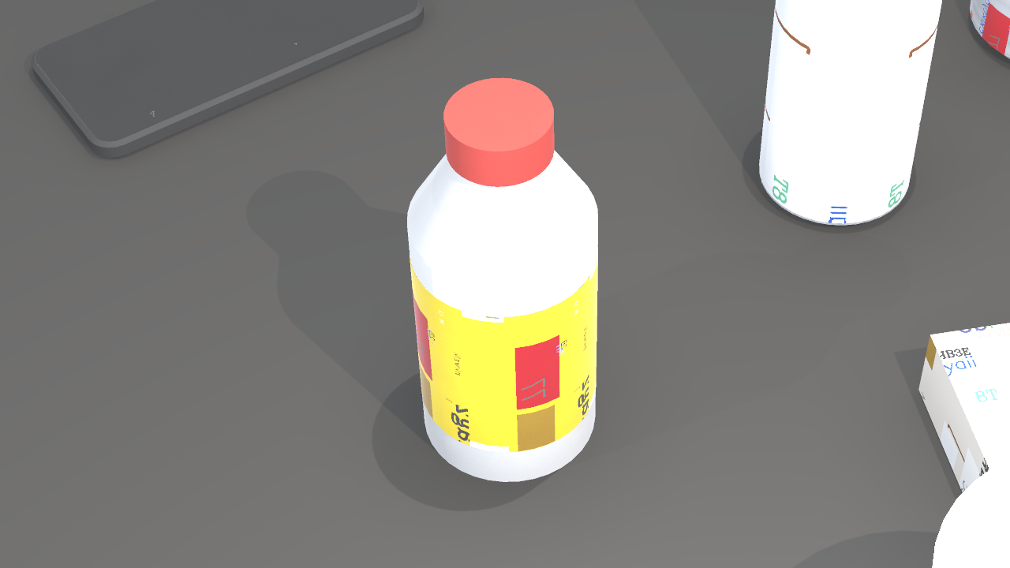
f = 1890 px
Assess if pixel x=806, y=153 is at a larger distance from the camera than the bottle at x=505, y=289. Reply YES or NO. YES
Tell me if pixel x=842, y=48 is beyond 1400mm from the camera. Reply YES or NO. NO
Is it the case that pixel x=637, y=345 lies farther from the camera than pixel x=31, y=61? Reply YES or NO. NO
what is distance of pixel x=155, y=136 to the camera About 696mm from the camera.
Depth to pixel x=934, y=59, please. Looks like 721mm.
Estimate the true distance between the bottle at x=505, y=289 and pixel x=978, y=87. Looks like 267mm.
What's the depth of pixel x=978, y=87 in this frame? It's about 709mm away.
